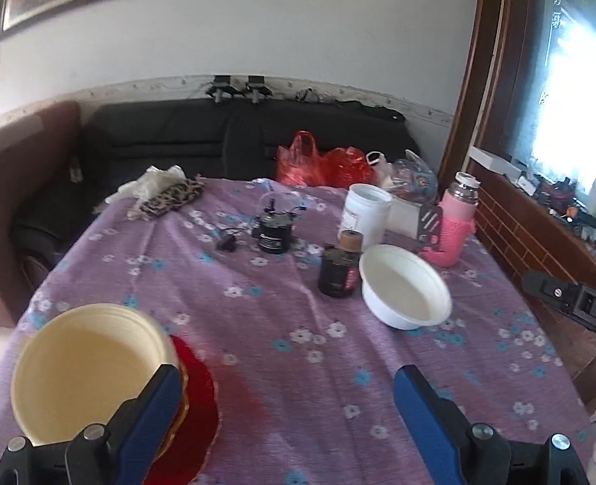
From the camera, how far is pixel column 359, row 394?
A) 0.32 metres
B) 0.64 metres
A) 0.32 metres
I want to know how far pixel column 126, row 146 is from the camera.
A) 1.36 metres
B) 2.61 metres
A) 1.36 metres
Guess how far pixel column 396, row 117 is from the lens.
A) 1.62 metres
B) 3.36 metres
A) 1.62 metres
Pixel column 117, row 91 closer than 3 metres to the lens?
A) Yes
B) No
A) Yes
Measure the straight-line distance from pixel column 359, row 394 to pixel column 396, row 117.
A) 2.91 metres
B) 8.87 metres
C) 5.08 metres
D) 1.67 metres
D) 1.67 metres
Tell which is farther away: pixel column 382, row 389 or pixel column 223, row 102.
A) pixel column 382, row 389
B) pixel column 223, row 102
B) pixel column 223, row 102
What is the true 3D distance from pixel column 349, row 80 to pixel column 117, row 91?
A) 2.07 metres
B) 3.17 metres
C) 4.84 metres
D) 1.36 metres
D) 1.36 metres
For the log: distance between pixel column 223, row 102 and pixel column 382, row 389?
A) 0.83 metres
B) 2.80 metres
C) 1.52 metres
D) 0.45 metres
C) 1.52 metres
